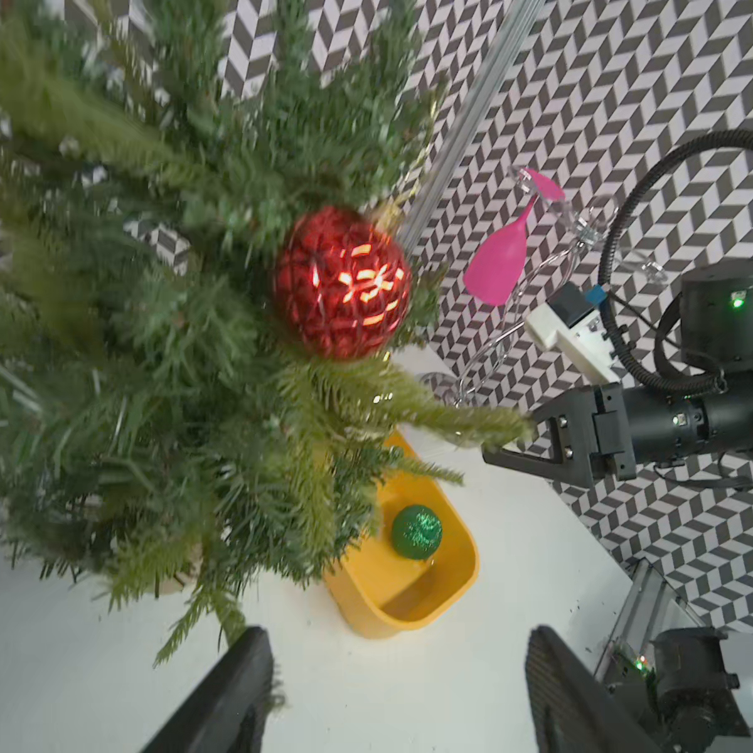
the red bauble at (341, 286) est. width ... 0.049 m
